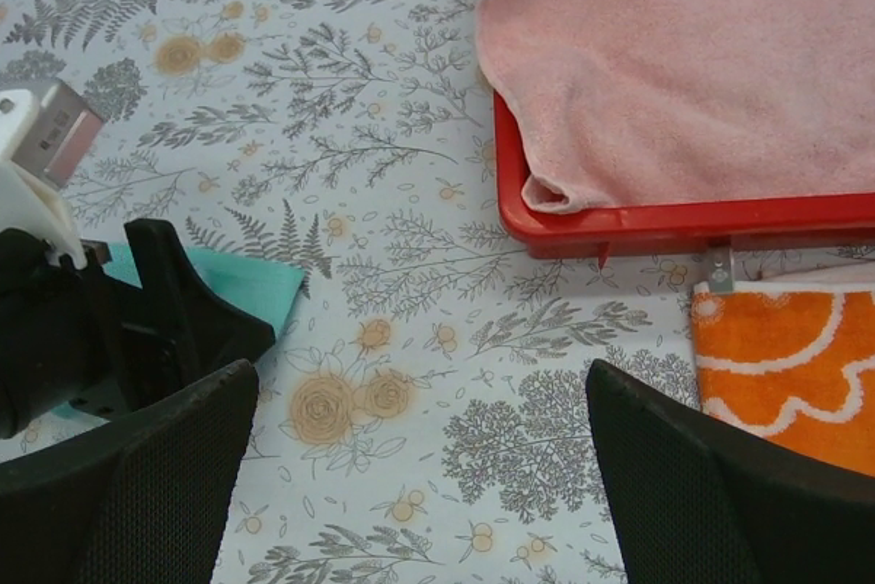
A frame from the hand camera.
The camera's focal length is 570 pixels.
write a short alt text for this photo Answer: a robot gripper over a floral-patterned surface with a red tray and some colourful cloths.
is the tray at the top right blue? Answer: no, it's red
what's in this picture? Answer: a white surface with a grey and orange plant print holds a pink cloth in a red tray, an orange and white cloth and something teal, with another black gripper at the left and dark gripper fingers in the foreground.
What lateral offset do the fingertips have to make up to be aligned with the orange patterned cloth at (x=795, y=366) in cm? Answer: 20 to the right
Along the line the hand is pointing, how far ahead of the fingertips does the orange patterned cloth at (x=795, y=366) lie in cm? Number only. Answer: 9
